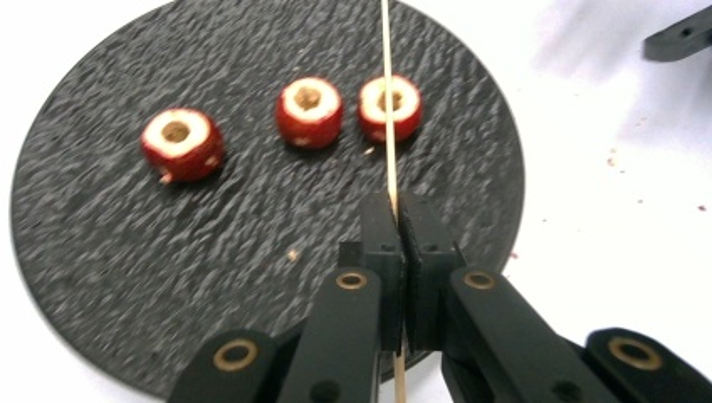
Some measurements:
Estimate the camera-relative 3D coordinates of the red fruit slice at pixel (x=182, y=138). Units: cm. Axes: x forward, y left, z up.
[15.1, 7.2, 2.6]
